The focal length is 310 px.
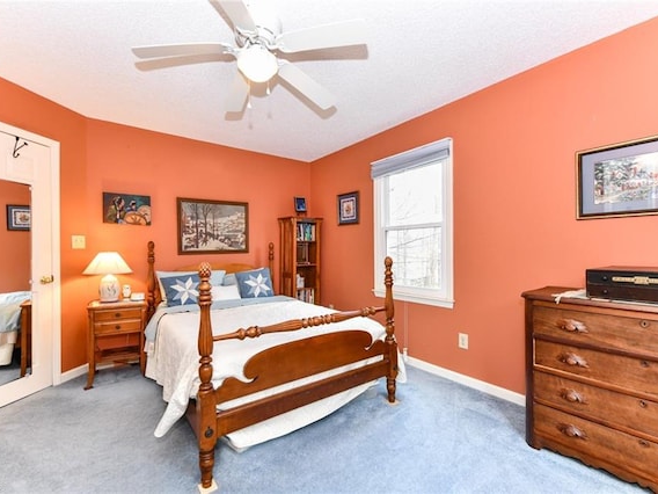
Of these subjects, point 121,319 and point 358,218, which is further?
point 358,218

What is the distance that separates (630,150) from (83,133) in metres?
4.56

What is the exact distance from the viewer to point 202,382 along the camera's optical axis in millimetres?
1584

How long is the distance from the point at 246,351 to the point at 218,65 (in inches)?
80.1

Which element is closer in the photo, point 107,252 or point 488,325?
point 488,325

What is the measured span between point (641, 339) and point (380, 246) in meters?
2.34

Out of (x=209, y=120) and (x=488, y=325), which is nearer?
(x=488, y=325)

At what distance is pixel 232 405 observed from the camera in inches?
67.4

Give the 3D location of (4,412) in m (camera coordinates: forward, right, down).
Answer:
(2.29, -2.50, 1.27)

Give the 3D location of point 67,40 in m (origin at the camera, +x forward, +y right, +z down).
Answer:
(1.94, -1.69, -1.34)

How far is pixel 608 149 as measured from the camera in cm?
203

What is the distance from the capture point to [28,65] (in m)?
2.21

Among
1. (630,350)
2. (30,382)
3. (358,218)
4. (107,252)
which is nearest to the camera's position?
(630,350)

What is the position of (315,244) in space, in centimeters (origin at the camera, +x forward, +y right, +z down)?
(441, -20, -4)

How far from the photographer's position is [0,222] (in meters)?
2.40

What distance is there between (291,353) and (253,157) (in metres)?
3.11

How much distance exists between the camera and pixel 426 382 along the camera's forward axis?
9.43 feet

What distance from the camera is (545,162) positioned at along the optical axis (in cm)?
233

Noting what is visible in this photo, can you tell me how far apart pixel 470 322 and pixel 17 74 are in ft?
13.9

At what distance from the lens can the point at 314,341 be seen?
2.00m

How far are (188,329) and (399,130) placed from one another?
9.42 feet

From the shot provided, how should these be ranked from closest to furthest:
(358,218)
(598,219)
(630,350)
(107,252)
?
(630,350), (598,219), (107,252), (358,218)

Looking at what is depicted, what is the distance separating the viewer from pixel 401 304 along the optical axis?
339cm
